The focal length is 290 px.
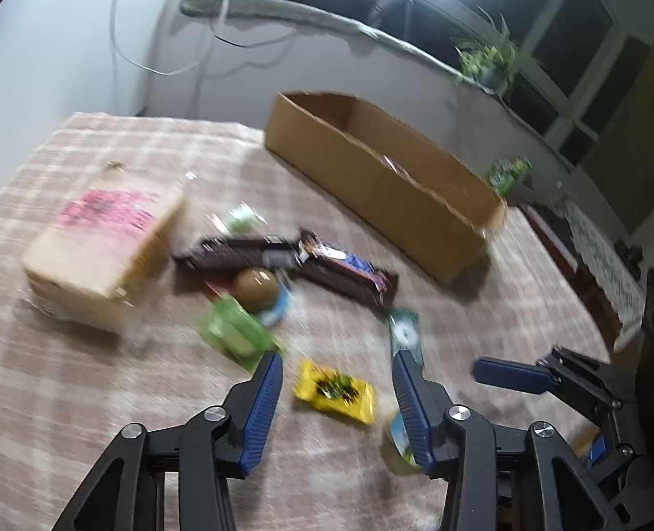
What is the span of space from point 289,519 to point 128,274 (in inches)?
5.50

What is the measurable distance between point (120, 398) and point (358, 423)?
0.412 feet

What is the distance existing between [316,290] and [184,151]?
7.87 inches

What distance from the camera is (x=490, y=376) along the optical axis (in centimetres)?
15.6

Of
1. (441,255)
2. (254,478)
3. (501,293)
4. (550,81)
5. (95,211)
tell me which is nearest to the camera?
(254,478)

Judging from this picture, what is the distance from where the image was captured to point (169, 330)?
0.140m

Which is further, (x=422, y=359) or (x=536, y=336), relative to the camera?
(x=536, y=336)

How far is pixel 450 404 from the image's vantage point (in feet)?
0.255

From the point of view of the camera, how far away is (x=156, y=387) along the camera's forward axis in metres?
0.117

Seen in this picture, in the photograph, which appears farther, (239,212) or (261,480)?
(239,212)

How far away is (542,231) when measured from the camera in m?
0.748

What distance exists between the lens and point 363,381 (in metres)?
0.158

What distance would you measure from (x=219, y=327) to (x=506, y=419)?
21.5 centimetres

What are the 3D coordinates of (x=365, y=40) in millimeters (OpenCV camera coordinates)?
(87, -563, 563)

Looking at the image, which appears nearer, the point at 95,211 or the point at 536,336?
the point at 95,211

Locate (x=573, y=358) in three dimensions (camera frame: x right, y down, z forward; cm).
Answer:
(17.0, 6.2, 14.0)

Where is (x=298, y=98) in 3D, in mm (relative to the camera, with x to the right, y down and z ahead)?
(-35, -194, 300)

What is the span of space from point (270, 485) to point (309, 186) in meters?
0.253

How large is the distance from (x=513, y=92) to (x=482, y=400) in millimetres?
2026

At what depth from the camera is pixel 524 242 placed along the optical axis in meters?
0.436

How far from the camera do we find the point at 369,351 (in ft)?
0.580

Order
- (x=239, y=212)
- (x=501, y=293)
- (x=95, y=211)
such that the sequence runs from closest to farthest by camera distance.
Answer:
(x=95, y=211) < (x=239, y=212) < (x=501, y=293)

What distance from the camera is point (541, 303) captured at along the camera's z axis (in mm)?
306
